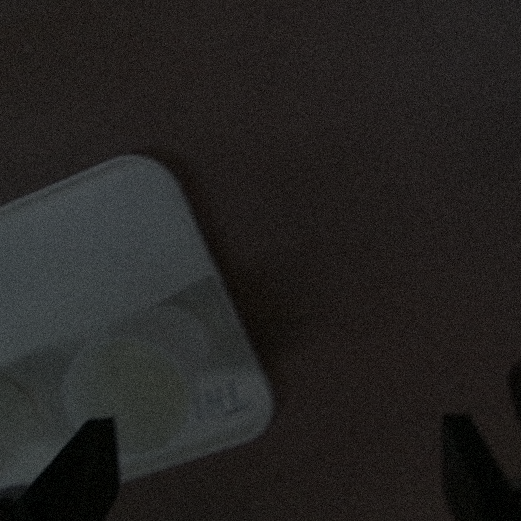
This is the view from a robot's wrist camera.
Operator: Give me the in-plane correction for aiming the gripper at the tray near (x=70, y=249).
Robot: It needs 15.8 centimeters to the left and 1.5 centimeters up.
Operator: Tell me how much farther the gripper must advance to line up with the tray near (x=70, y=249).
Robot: Still 22.5 centimeters.
